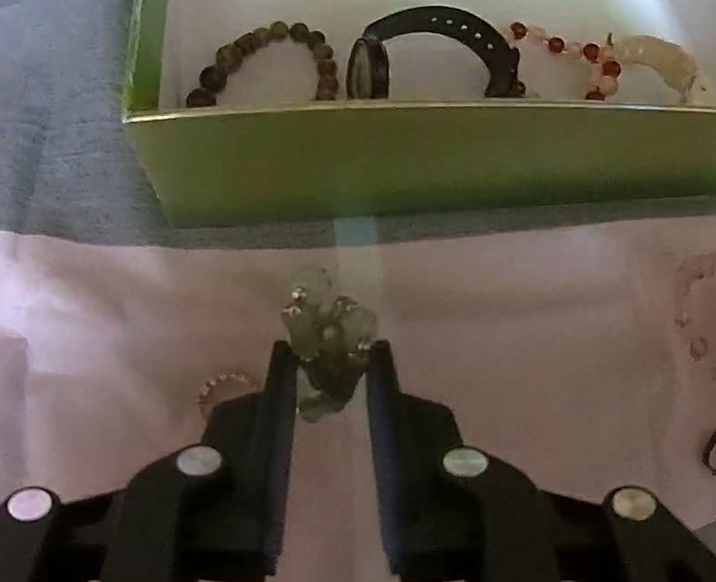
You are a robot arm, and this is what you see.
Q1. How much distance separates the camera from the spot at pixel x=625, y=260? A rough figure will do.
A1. I'd estimate 20 centimeters.

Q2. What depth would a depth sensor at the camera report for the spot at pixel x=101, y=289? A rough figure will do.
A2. Depth: 17 centimeters.

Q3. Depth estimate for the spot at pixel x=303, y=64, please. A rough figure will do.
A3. Maybe 21 centimeters.

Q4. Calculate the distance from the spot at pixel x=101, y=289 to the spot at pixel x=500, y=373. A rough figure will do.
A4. The distance is about 14 centimeters.

